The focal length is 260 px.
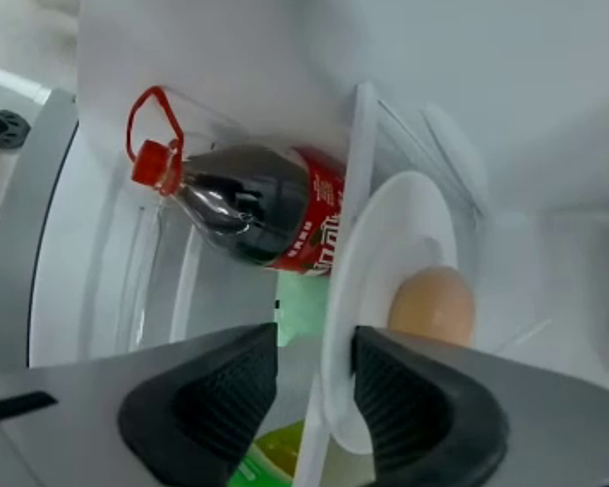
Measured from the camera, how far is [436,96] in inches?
4.39

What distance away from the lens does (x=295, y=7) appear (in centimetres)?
7.8

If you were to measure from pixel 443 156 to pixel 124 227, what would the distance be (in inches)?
14.56

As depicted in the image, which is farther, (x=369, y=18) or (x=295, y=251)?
(x=295, y=251)

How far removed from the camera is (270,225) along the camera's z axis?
0.176 m

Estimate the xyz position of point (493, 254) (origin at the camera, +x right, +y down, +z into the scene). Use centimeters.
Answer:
(23.0, 2.0, 27.5)

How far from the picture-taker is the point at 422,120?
5.29 inches

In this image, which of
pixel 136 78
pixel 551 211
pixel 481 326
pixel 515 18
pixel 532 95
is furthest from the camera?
pixel 481 326

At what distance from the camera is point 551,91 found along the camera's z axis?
8.1 cm

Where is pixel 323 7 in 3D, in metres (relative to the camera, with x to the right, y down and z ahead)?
(0.006, -0.091, 0.076)

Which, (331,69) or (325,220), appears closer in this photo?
(331,69)

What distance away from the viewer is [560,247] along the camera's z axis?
0.739 ft

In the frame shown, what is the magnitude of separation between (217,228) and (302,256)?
0.065m

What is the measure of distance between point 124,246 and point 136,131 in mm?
161

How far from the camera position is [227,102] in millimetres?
152

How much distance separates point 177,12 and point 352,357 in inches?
6.96

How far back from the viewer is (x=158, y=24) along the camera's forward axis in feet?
0.304

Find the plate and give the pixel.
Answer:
(402, 230)
